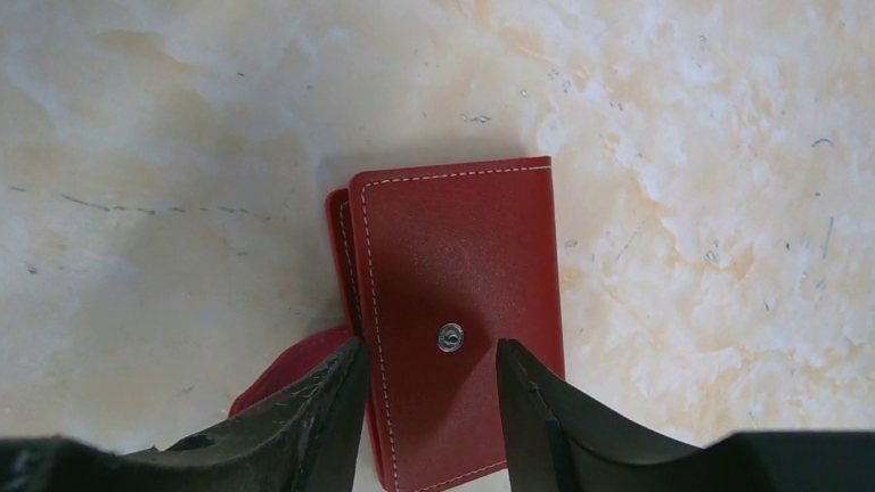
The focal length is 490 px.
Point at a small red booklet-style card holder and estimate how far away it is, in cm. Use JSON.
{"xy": [458, 285], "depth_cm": 15.2}
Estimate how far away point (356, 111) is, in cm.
14.9
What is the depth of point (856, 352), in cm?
31.3
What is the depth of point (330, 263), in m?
0.15
